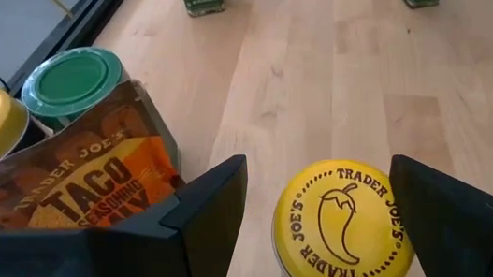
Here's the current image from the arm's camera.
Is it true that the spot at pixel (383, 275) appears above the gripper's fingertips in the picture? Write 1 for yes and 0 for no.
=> 0
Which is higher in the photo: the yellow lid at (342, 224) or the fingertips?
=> The fingertips
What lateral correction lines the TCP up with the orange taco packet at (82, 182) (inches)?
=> Left 4.1 in
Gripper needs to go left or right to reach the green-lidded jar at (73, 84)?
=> Left
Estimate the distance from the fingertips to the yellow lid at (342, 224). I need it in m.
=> Approximately 0.019 m
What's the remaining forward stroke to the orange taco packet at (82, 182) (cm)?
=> Approximately 2.1 cm
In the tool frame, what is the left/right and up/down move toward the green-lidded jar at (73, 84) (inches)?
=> Left 4.4 in, up 0.9 in
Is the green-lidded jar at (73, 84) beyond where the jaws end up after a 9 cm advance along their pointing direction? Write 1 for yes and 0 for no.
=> 0
